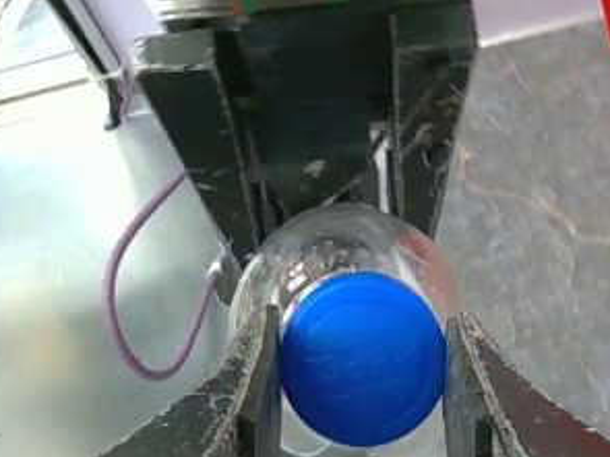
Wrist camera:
Could you check which is nearer to the camera, the spot at [433, 154] or the spot at [19, 367]? In the depth comparison of the spot at [433, 154] and the spot at [19, 367], the closer one is the spot at [433, 154].
Which is further off, the spot at [77, 151] or the spot at [7, 358]? From the camera's viewpoint, the farther of the spot at [77, 151] and the spot at [7, 358] is the spot at [77, 151].
What distance separates the spot at [89, 371] from the camera? (Unit: centimetres) From the viewpoint of this photo, the spot at [89, 371] is 65cm away.
Which is closest to the camera between the spot at [13, 17] and the spot at [278, 201]? The nearer to the camera, of the spot at [13, 17] and the spot at [278, 201], is the spot at [278, 201].
